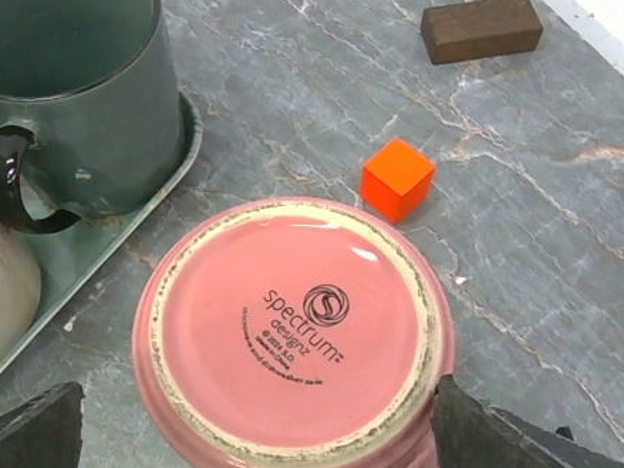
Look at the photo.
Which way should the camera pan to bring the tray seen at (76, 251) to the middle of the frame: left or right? Left.
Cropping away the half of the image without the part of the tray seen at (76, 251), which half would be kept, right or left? Left.
